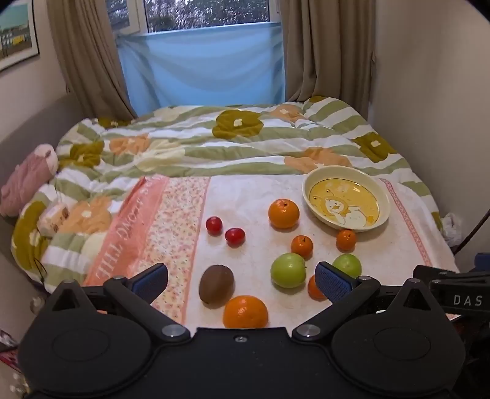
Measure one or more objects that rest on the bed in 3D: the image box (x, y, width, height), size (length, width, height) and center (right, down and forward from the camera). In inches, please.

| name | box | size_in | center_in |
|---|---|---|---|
| green apple | [271, 253, 35, 35] | [2.0, 1.7, 1.8] | [2.5, 4.4, 12.9] |
| red cherry tomato | [225, 228, 20, 19] | [1.2, 0.9, 0.8] | [-0.6, 2.7, 15.7] |
| orange fruit | [268, 199, 32, 30] | [2.1, 1.6, 1.6] | [2.8, 1.2, 16.4] |
| red cherry tomato | [205, 216, 18, 19] | [1.1, 1.0, 0.9] | [-2.3, 2.0, 16.5] |

